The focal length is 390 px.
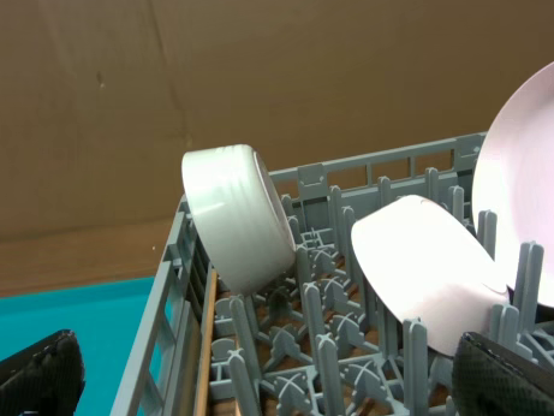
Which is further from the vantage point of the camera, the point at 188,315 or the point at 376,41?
the point at 376,41

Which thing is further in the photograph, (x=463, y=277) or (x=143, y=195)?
(x=143, y=195)

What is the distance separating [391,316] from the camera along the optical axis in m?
0.278

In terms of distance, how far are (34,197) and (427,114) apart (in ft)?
2.087

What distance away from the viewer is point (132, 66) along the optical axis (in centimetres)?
54.3

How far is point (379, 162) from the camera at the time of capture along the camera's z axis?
0.461 m

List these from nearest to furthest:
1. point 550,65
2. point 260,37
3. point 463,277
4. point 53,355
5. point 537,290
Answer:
point 53,355 → point 463,277 → point 537,290 → point 550,65 → point 260,37

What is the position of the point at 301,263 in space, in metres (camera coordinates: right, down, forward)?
(0.019, 0.044, 0.307)

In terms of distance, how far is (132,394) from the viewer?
19.4 centimetres

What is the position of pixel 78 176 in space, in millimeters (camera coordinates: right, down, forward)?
(-318, -51, 614)

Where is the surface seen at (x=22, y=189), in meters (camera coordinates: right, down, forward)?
(-0.419, -0.031, 0.625)

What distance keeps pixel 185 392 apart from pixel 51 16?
1.704ft

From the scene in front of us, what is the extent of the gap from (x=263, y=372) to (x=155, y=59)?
0.441m

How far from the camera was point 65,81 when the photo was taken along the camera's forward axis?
0.551 m

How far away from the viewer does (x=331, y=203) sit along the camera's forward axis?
455 mm

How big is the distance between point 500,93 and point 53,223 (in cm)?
73.2

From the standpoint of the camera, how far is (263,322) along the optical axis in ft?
1.152

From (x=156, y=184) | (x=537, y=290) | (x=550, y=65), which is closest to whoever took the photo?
(x=537, y=290)

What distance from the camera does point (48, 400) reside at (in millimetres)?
80

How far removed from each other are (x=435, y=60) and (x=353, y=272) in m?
0.342

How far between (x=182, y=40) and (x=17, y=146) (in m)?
0.312

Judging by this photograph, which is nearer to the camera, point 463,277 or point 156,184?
point 463,277

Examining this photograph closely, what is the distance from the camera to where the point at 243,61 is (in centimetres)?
54.2
